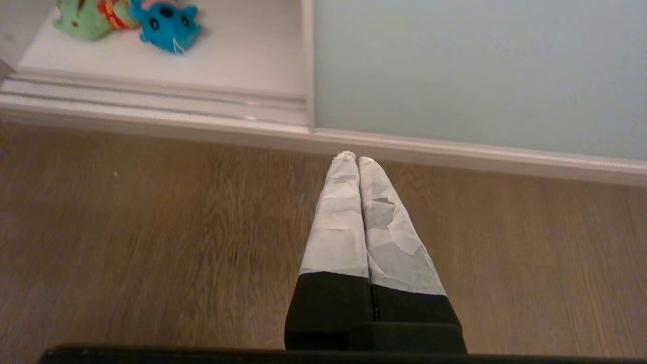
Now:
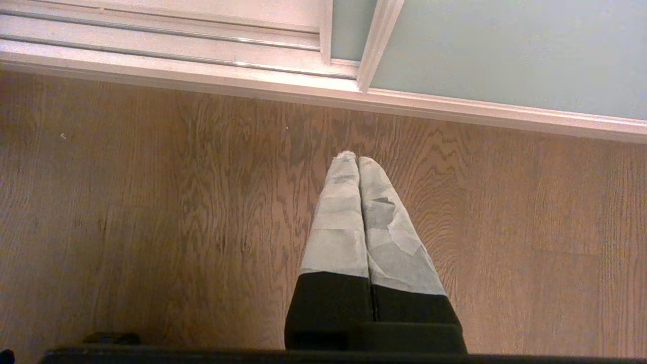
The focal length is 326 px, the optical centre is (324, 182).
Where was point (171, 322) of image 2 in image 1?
[180, 331]
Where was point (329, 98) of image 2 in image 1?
[324, 143]
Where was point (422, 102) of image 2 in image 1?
[392, 143]
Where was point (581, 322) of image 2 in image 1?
[556, 330]
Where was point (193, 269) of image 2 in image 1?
[206, 281]
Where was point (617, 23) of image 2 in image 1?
[491, 66]
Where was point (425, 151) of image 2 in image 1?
[400, 185]
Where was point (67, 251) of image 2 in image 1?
[98, 264]
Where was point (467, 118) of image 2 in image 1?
[429, 159]
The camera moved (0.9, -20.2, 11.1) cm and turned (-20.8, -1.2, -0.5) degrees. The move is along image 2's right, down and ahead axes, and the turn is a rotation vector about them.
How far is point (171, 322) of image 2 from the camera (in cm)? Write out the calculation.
In image 1: (180, 331)
Lens distortion: small
Without the rotation = (180, 331) rotated by (20.8, 1.2, 0.5) degrees = (200, 202)
Parallax in y = 202 - 322 = -120 px
Pixels from centre = 202 - 182 = 20 px
Depth = (focal length * move down - pixels from centre * move ahead) / parallax = (326 * (-20.2) - 20 * 11.1) / (-120) = (-6585.2 - 222) / (-120) = -6807.2 / (-120) = 56.7 cm
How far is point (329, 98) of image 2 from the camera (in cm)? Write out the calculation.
In image 1: (324, 143)
Lens distortion: small
Without the rotation = (324, 143) rotated by (20.8, 1.2, 0.5) degrees = (332, 11)
Parallax in y = 11 - 98 = -87 px
Pixels from centre = 11 - 182 = -171 px
Depth = (focal length * move down - pixels from centre * move ahead) / parallax = (326 * (-20.2) - (-171) * 11.1) / (-87) = (-6585.2 - (-1898.1)) / (-87) = -4687.1 / (-87) = 53.9 cm
